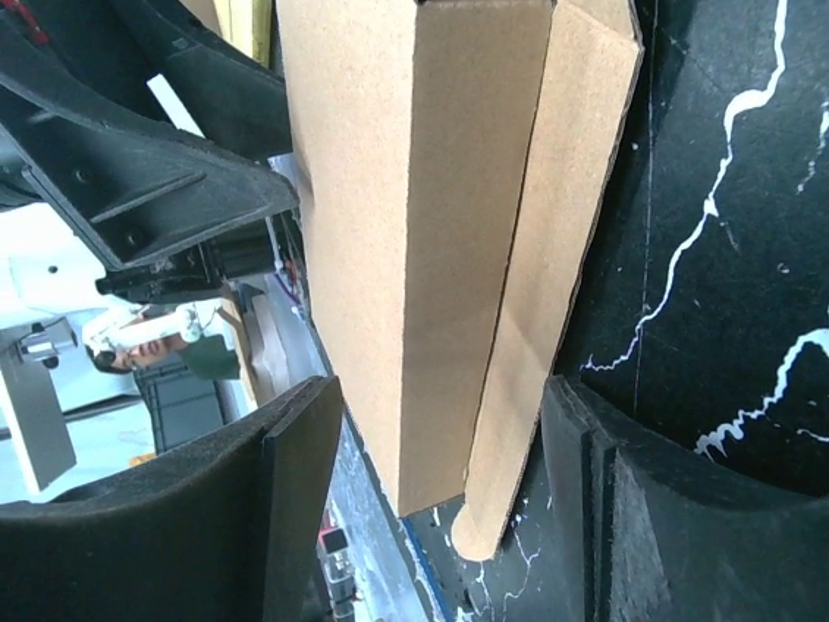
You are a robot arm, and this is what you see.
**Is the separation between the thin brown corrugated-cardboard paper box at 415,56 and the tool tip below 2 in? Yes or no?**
No.

